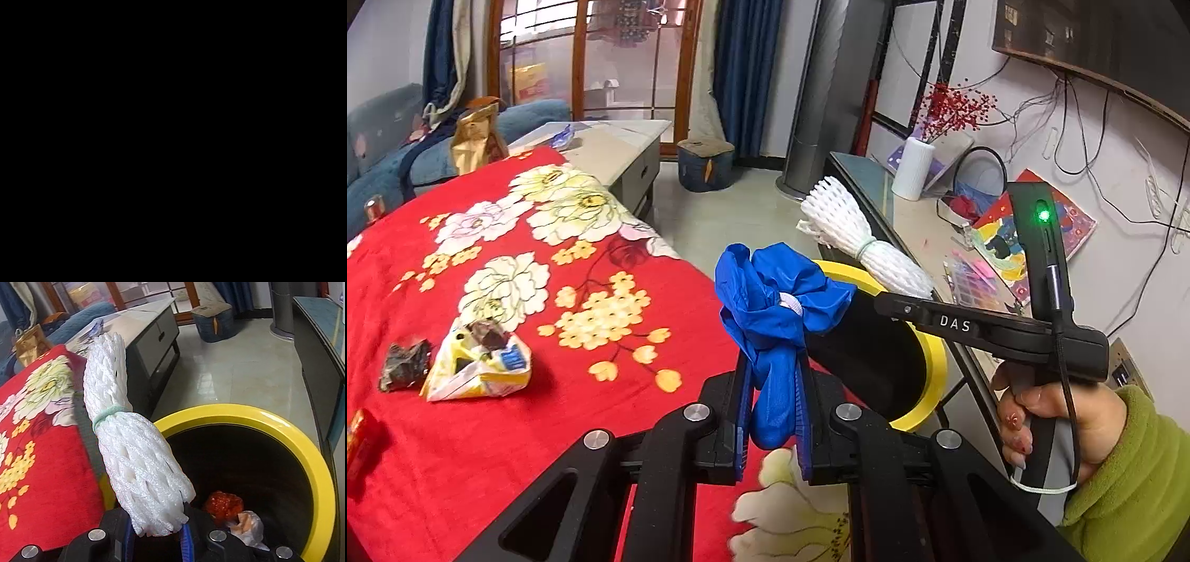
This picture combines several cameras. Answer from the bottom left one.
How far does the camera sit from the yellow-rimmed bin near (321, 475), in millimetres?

189 millimetres.

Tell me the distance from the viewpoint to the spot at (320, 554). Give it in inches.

5.3 inches.

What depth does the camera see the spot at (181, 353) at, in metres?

1.586 metres.

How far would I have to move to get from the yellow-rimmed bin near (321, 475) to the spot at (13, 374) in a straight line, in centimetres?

232.7 centimetres.

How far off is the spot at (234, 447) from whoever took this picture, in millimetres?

315 millimetres.

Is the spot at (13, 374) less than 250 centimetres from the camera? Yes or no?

Yes.

